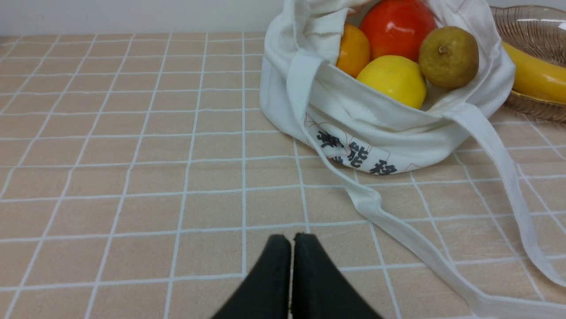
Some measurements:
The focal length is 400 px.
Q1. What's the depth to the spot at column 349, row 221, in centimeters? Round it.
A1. I'd estimate 31cm.

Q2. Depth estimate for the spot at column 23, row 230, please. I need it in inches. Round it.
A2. The depth is 12in.

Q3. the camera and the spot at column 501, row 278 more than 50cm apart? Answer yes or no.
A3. No

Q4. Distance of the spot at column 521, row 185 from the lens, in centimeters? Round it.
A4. The depth is 35cm.

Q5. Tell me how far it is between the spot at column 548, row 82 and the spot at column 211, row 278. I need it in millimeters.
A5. I get 369mm.

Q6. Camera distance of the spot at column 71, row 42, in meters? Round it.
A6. Close to 0.52m.

